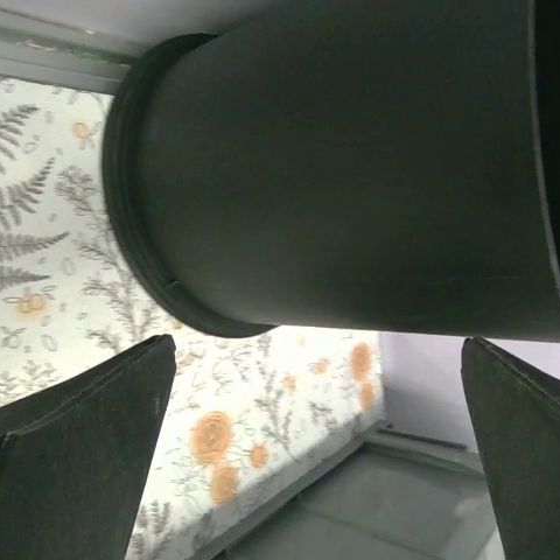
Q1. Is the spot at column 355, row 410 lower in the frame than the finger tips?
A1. Yes.

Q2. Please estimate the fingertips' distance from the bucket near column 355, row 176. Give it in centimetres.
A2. 9.0 centimetres.

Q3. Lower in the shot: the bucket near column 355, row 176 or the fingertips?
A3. The fingertips.

